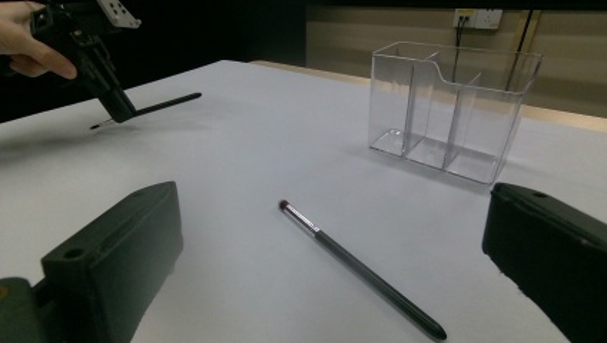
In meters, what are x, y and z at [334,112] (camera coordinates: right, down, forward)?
(0.043, -0.081, 0.431)

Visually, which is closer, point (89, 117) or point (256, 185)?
point (256, 185)

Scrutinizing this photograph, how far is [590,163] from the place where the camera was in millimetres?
292

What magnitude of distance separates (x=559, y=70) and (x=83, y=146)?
151.6 cm

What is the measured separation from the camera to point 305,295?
195 mm

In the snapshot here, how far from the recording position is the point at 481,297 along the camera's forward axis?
18.5cm

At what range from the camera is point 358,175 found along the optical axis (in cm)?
30.1

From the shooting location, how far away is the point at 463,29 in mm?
1274

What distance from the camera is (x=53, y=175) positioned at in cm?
33.3

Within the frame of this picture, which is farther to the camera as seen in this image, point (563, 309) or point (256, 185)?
point (256, 185)

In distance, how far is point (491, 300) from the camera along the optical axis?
7.23 inches

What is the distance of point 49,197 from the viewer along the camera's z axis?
11.73 inches

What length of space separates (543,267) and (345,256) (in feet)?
0.476

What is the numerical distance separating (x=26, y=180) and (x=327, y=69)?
5.279 feet

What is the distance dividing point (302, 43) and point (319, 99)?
1.071 meters

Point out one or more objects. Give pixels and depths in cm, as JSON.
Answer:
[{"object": "brush", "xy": [358, 269], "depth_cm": 20.4}]

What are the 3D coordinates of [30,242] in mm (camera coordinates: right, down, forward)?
(-219, 58, 248)
